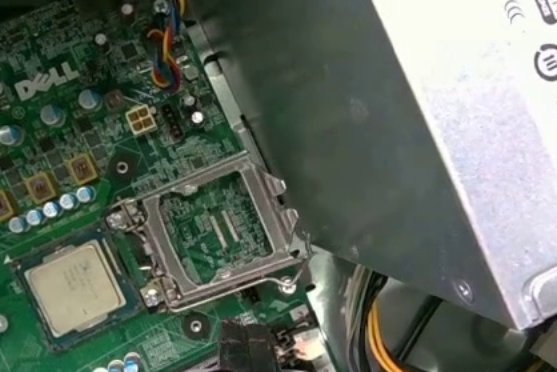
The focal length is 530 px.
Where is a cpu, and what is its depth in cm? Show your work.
Pixel: (72, 287)
Edge pixels: (38, 305), (113, 272)
Size in the image = sqrt((113 - 38)**2 + (305 - 272)**2) = 82 px
Actual size ~ 3.3 cm
Distance = focal length * actual size / size in the image = 530 * 3.3 / 82 = 21.3 cm
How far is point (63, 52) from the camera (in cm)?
22.4
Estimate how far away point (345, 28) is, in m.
0.10
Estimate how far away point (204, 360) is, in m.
0.23
